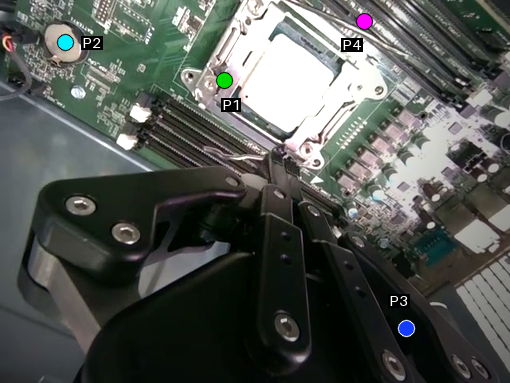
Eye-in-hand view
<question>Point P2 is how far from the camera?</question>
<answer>17.0 cm.</answer>
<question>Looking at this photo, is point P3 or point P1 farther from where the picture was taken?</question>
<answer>Point P1.</answer>
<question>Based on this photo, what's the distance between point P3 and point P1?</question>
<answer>14.5 cm.</answer>
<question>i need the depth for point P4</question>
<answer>16.2 cm.</answer>
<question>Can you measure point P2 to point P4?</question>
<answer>16.1 cm.</answer>
